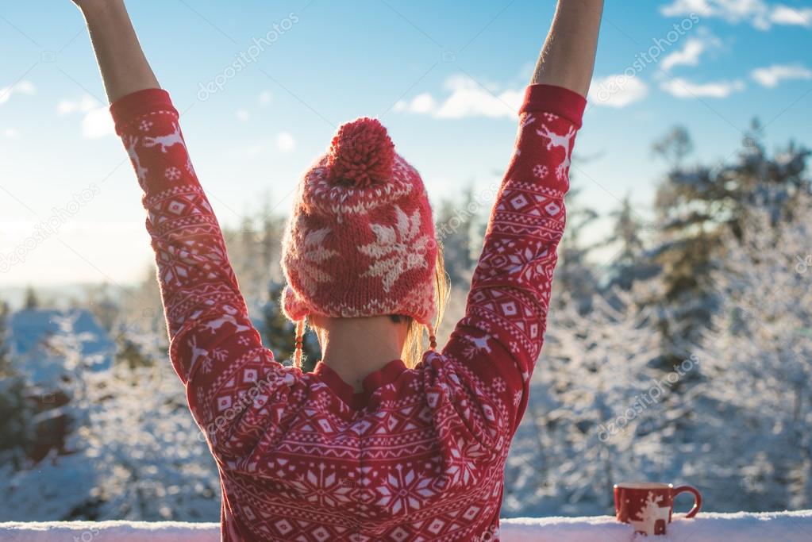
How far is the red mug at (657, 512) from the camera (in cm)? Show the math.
Edge pixels: (614, 505), (701, 505)
True size ≈ 20.4 cm
Size in the image = 701 - 614 = 87 px
Focal length ≈ 720 px
Depth = focal length · true size / size in the image = 720 · 20.4 / 87 = 168.8 cm
